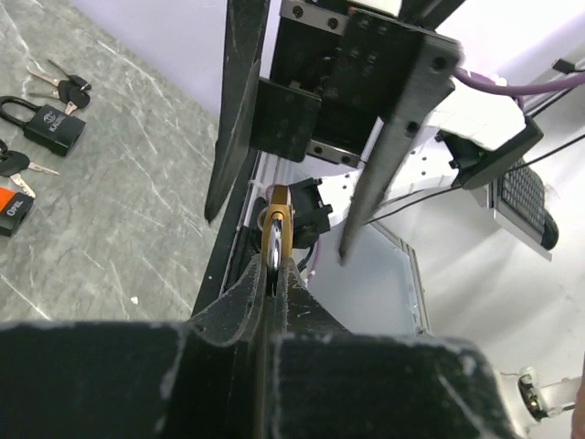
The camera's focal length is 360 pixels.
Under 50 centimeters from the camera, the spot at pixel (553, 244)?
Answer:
no
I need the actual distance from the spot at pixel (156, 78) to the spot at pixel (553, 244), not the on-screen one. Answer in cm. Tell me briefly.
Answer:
It comes to 95.1 centimeters.
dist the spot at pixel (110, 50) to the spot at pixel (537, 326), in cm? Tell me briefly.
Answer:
Somewhere around 165.9 centimeters.
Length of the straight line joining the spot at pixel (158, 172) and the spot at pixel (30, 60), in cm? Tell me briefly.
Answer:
That's roughly 21.8 centimeters.
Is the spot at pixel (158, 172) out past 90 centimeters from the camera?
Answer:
no
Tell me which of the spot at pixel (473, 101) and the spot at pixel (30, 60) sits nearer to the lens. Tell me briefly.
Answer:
The nearer one is the spot at pixel (473, 101).
